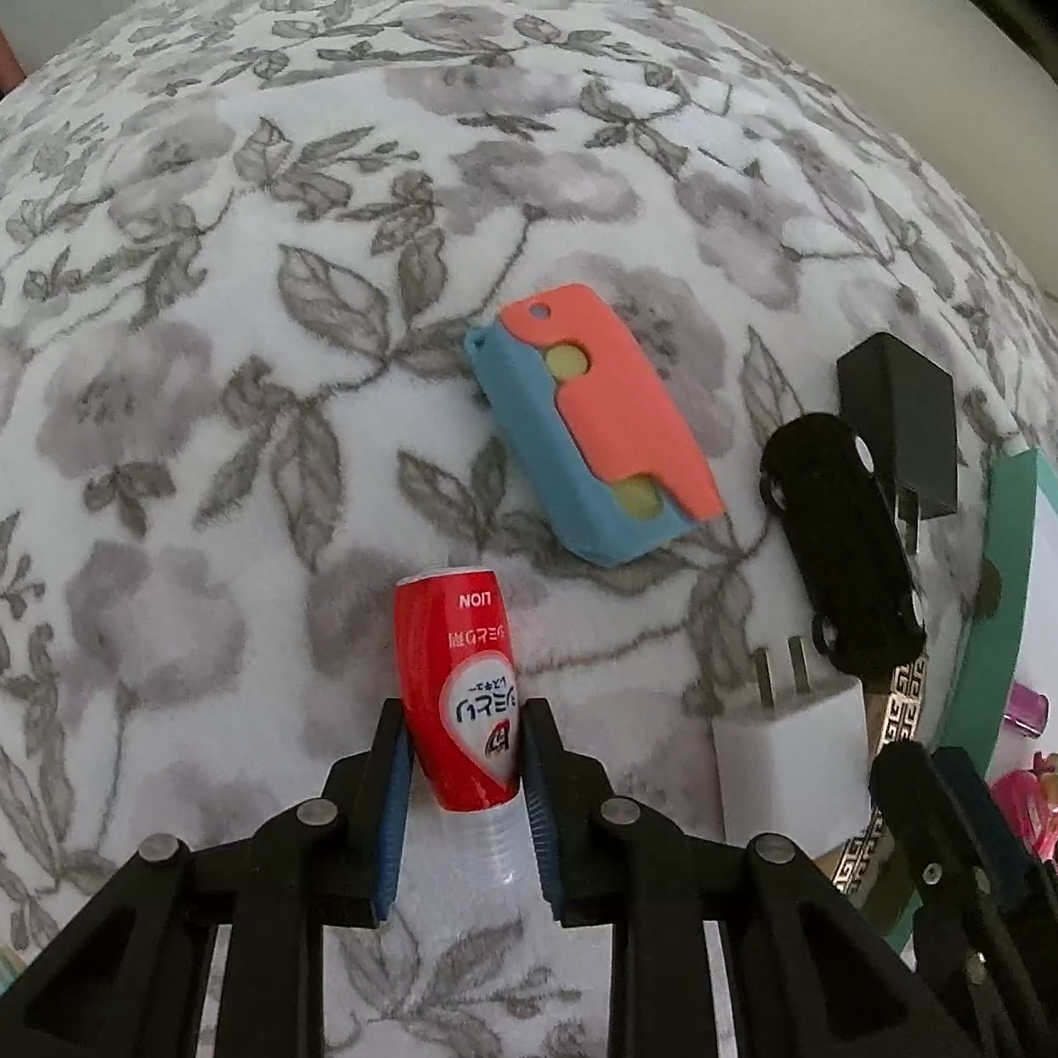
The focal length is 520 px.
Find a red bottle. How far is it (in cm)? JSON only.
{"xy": [454, 655], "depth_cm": 11.7}
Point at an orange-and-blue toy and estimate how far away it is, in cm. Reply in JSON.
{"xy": [619, 471], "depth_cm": 12.9}
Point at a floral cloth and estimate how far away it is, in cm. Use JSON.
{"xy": [139, 418], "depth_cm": 15.7}
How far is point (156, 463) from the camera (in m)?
0.156
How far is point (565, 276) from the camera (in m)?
0.165
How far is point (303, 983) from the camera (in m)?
0.048
